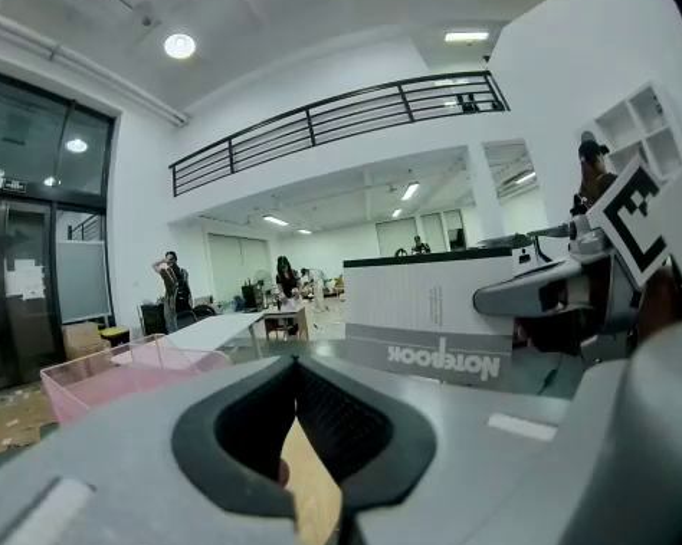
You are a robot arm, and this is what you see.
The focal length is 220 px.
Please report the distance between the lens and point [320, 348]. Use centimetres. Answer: It's about 281.5cm away.
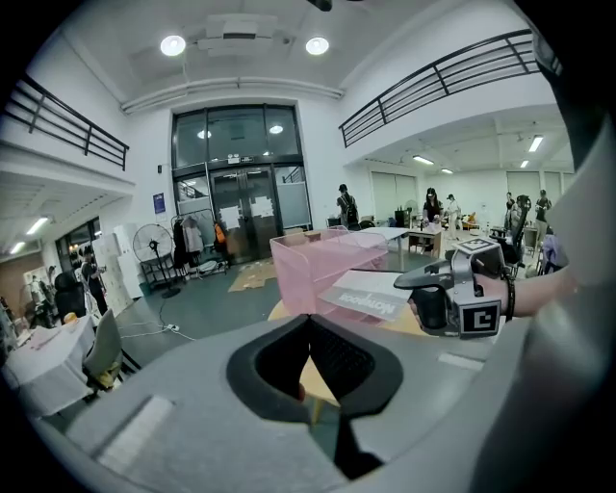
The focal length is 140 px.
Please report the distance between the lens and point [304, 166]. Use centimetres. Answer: It's about 377.7cm away.
